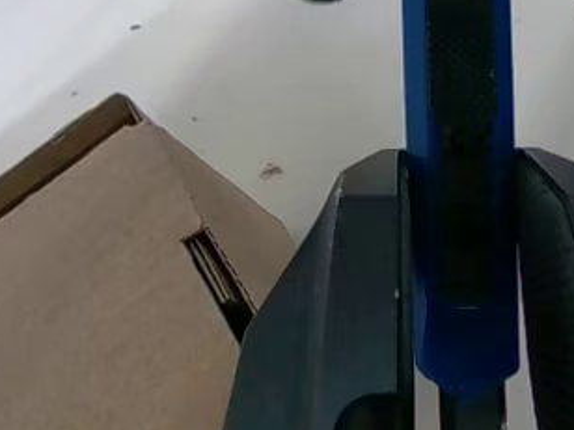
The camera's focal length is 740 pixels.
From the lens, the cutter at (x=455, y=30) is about 9.3 centimetres away.
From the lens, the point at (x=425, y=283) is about 9.4 centimetres away.
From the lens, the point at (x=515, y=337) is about 9.3 centimetres away.
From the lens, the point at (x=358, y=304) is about 6.7 centimetres away.
